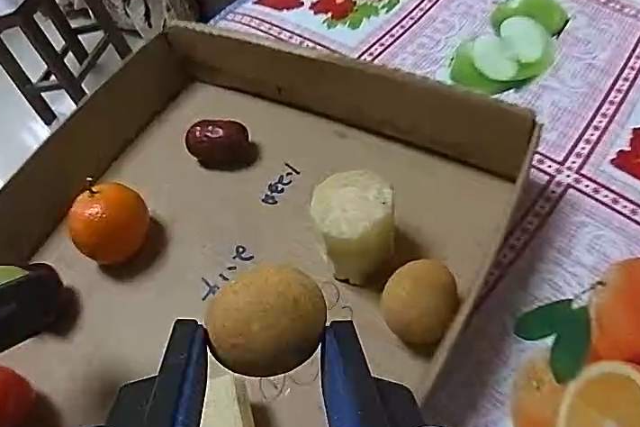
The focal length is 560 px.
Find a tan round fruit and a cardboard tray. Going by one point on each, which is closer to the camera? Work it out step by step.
Tan round fruit: at (267, 320), depth ~ 11.7 cm
Cardboard tray: at (452, 153), depth ~ 22.4 cm
Depths: 11.7 < 22.4
Closer: tan round fruit
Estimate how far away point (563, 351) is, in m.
0.165
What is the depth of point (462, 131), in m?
0.211
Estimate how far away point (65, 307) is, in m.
0.239
